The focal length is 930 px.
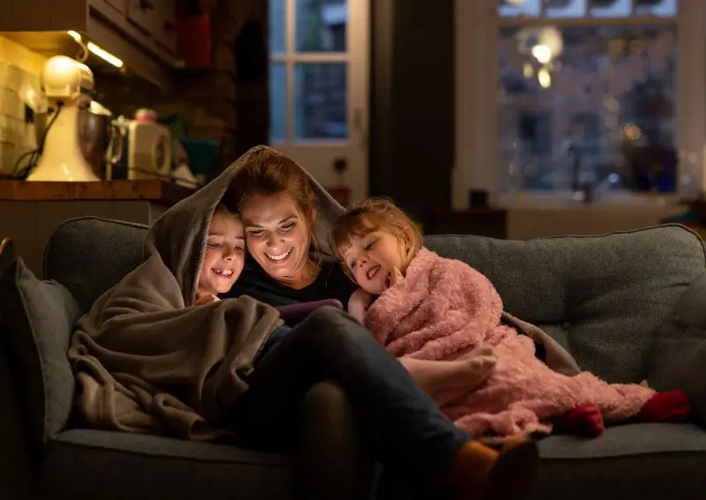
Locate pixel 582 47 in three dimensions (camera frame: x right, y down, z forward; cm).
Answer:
(112, -99, 453)

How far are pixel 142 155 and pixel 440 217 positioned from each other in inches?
53.0

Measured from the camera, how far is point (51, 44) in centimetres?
319

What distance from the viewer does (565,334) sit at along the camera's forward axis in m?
2.20

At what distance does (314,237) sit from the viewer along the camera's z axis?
2178 mm

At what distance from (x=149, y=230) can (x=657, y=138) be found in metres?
3.15

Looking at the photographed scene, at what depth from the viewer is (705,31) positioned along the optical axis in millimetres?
4438

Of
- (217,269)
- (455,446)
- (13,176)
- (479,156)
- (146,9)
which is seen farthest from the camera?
(479,156)

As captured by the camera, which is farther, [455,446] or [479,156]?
[479,156]

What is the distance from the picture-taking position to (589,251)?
2.23 m

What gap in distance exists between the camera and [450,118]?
4.29m

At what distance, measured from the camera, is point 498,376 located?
1774 millimetres

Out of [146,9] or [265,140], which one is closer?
[146,9]

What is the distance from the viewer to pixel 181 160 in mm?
3979

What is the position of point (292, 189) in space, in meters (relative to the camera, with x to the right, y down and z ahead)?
(-0.14, -0.14, 2.11)

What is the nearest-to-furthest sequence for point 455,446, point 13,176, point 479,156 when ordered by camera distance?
1. point 455,446
2. point 13,176
3. point 479,156

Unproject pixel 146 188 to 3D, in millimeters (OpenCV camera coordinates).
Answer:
(-645, -192, 2889)

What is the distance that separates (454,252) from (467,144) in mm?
2339

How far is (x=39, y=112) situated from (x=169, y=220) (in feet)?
4.99

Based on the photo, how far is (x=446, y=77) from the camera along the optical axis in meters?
4.29

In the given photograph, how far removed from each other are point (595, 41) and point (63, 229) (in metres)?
3.16

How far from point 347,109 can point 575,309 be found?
8.47 feet

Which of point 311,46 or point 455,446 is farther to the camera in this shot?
point 311,46
